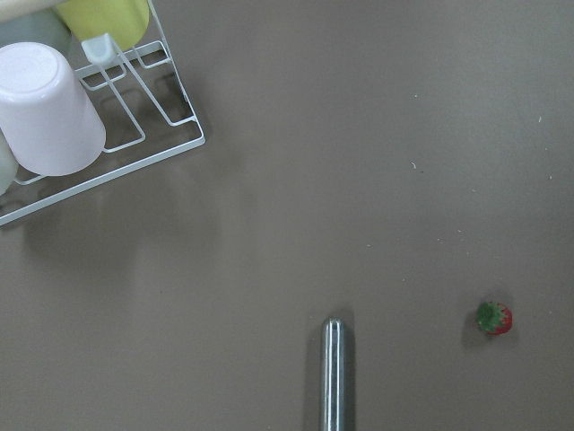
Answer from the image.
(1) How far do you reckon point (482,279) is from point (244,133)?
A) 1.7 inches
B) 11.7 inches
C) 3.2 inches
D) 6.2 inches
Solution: B
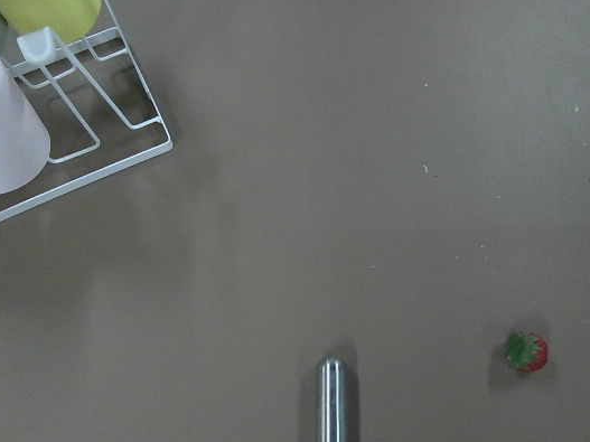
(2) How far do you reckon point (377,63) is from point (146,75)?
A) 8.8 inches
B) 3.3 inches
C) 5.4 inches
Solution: A
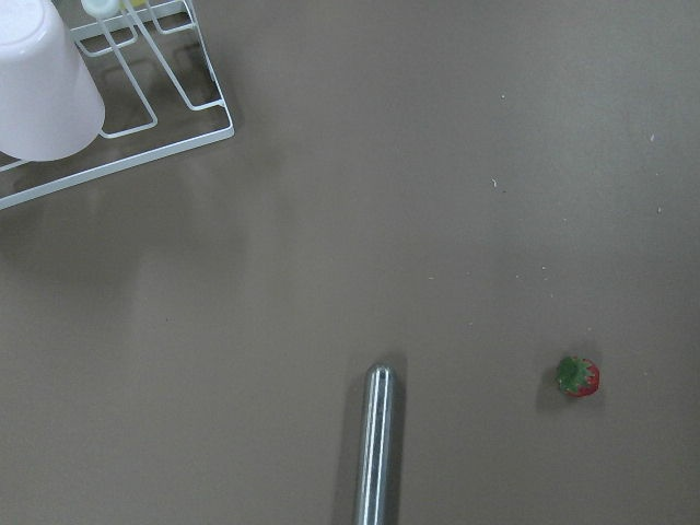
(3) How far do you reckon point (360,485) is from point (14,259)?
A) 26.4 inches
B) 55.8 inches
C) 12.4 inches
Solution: C
